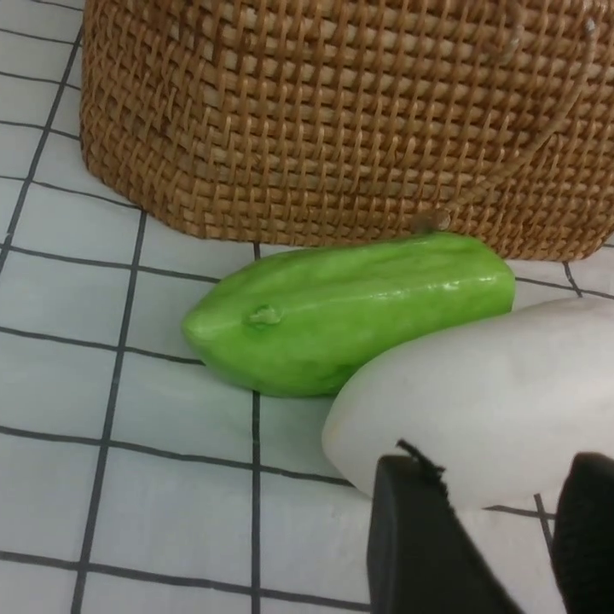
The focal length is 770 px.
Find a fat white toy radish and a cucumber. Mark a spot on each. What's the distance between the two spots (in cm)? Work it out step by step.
Fat white toy radish: at (531, 386), depth: about 20.9 cm
Cucumber: at (289, 325), depth: about 23.2 cm
Difference in the image plane: about 6.5 cm
Depth difference = 23.2 - 20.9 = 2.3 cm
Total distance = sqrt(difference in the image plane^2 + depth difference^2) = sqrt(6.5^2 + 2.3^2) = 6.9 cm
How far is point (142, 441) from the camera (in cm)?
23.2
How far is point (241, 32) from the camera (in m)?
0.242
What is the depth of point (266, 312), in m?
0.228
